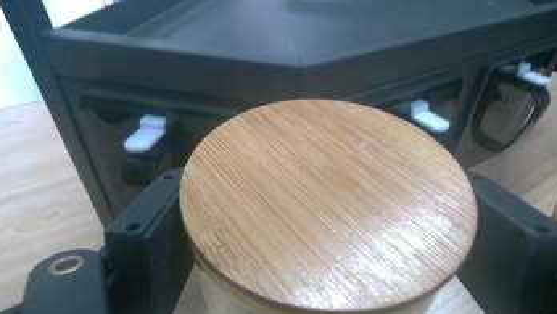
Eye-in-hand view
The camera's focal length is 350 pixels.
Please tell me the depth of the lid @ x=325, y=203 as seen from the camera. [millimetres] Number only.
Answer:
71
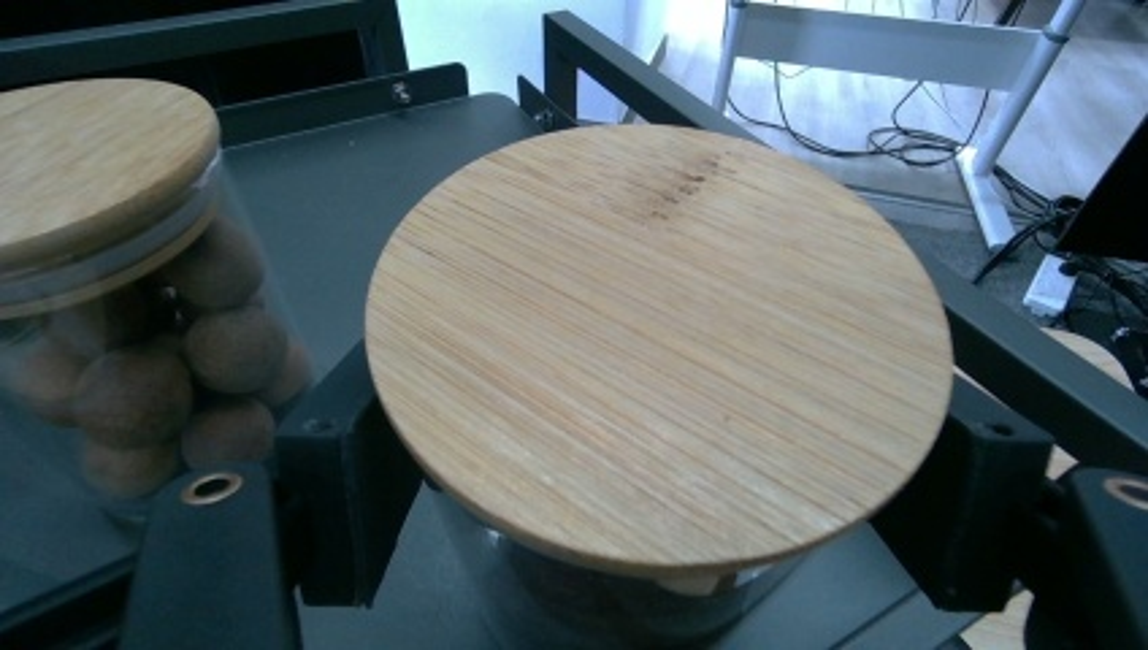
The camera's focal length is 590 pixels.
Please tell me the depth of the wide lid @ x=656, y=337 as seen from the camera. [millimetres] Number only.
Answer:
56
